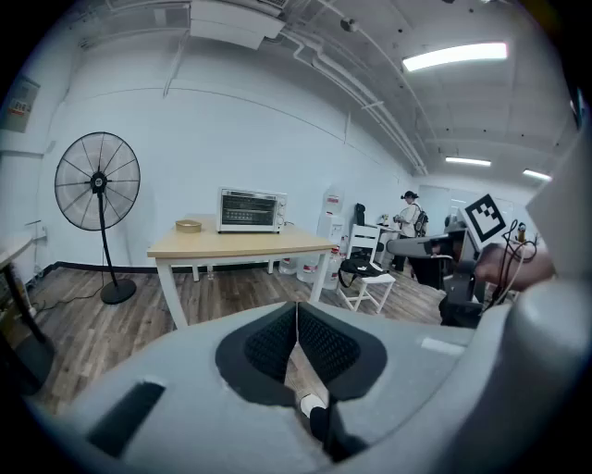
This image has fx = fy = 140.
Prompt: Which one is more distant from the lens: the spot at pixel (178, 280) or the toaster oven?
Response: the spot at pixel (178, 280)

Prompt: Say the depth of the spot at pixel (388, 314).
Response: around 1.314 meters

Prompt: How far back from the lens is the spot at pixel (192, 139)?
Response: around 1.093 meters

